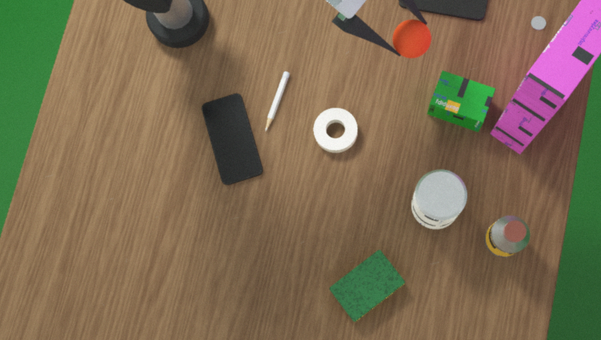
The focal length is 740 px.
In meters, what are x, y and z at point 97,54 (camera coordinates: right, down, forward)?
(-0.349, -0.199, 1.268)

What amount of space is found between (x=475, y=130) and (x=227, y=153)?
0.399 metres

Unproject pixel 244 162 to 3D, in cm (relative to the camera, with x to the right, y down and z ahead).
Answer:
(-9.0, -1.2, 119.5)

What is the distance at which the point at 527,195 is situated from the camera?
114.8 centimetres

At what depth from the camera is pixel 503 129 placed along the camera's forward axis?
1114 millimetres

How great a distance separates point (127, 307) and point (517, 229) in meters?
0.612

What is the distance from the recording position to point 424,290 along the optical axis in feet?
3.719

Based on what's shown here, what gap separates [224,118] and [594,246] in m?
1.196

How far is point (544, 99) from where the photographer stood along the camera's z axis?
0.919m

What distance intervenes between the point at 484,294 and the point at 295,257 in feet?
0.974

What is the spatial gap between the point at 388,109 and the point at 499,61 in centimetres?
19.6

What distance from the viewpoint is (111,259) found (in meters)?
1.192

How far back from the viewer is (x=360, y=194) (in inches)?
46.22

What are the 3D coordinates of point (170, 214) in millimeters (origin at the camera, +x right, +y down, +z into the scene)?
(-211, 72, 1198)

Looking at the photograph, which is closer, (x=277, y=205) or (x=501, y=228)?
(x=501, y=228)

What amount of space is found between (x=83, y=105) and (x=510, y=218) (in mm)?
719

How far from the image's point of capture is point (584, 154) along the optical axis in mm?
1997

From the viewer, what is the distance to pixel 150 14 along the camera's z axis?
4.053 feet

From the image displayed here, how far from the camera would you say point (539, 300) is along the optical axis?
3.655 feet
